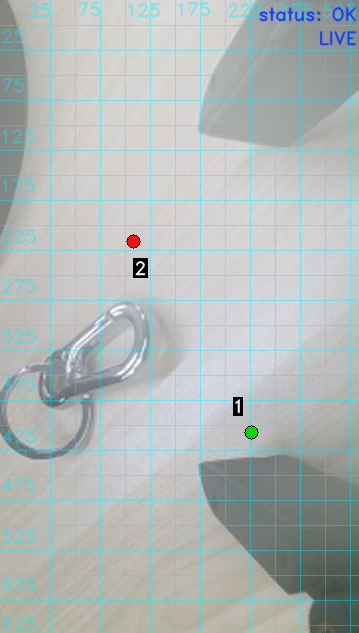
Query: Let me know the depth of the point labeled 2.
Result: 0.128m
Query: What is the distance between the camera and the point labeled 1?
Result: 0.106m
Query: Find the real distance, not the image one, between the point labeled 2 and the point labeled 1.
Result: 0.064m
